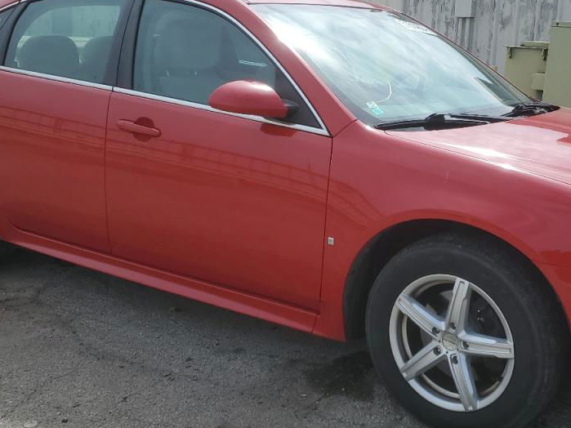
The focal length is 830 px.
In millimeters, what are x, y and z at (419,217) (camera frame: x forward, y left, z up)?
(2731, -447, -12)

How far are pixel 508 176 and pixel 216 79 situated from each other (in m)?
1.36

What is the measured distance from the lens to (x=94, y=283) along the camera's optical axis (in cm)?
444

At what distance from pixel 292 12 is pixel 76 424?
1839mm

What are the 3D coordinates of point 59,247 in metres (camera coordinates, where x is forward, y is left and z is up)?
(3.99, 1.05, -0.15)

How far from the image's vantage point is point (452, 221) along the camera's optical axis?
8.91ft

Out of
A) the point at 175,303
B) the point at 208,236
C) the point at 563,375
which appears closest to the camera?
the point at 563,375

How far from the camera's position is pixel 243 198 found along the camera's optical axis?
3.16 m

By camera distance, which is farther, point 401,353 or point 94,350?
point 94,350

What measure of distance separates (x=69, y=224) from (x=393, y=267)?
1.72 m

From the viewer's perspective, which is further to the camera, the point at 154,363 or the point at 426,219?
the point at 154,363

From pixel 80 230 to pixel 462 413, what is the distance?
1959 mm

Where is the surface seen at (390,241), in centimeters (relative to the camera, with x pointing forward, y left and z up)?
(293, -37, -10)

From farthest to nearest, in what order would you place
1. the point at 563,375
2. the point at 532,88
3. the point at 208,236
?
the point at 532,88 > the point at 208,236 > the point at 563,375

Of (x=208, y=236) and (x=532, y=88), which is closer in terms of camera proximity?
(x=208, y=236)

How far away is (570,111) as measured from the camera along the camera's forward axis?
3.76 meters

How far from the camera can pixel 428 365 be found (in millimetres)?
2797

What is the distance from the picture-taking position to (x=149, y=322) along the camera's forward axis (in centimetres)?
391

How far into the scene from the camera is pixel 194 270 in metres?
3.43

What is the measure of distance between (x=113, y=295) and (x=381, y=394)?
170 cm

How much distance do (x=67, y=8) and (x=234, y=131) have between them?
1.36m

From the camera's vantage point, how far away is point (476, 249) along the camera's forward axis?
2627mm

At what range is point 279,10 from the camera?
347 cm
